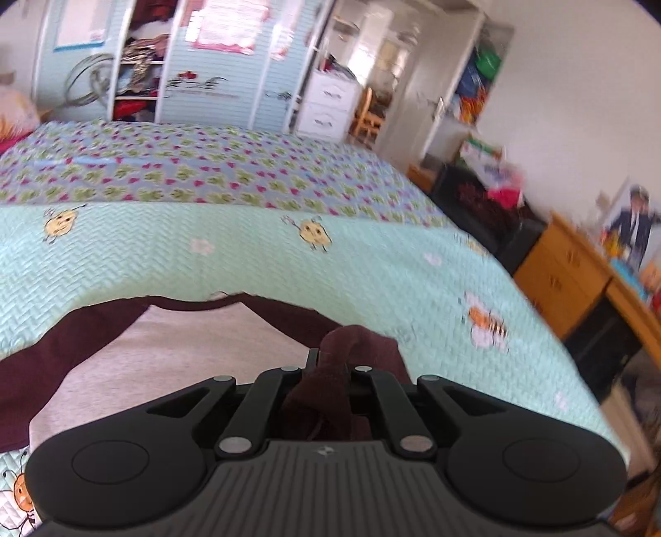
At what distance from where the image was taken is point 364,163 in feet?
4.19

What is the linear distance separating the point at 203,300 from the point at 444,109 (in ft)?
8.27

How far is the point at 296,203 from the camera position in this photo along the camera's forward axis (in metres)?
0.79

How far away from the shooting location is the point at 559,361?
0.58 meters

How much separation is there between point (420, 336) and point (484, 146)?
76.98 inches

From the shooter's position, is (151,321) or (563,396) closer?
(151,321)

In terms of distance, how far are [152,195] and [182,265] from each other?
28.1cm

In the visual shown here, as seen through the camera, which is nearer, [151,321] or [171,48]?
[151,321]

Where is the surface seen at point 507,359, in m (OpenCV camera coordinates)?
(0.388, 0.167, 0.552)

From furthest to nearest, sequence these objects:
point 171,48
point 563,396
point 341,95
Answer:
point 341,95 > point 171,48 > point 563,396

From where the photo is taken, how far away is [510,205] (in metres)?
1.66

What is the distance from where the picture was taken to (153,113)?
1700 millimetres

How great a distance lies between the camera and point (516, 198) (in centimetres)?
164.7

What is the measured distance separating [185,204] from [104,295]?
1.035ft

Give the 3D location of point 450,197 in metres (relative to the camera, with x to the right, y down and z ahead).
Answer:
(0.759, -0.506, 1.699)

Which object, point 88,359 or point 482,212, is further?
point 482,212

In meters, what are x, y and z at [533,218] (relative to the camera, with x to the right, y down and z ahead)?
(1.293, -0.388, 1.554)

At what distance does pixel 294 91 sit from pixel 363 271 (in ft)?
6.16

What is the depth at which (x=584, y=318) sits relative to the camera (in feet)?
3.50

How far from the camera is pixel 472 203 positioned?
1607mm

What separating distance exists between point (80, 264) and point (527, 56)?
2.82 m

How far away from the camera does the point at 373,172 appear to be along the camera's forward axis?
122.6cm

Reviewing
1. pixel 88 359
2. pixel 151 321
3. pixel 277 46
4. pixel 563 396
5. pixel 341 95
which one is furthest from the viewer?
pixel 341 95
